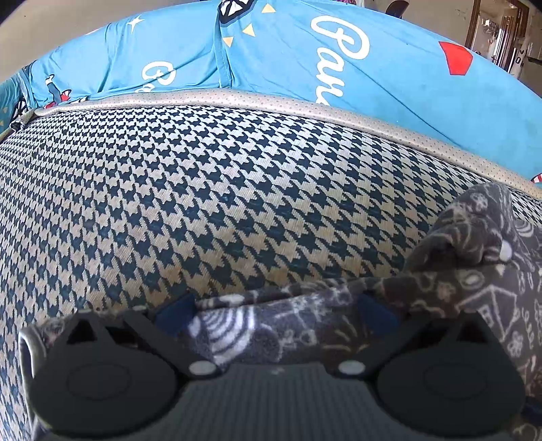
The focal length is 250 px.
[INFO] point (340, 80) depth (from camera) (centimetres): 29.2
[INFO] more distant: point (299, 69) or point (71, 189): point (299, 69)
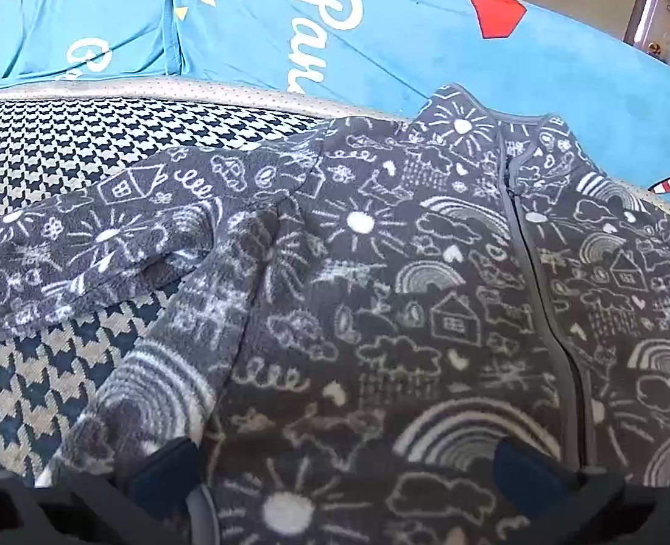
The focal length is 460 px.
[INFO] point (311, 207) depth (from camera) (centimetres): 26.4
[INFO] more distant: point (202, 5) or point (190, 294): point (202, 5)
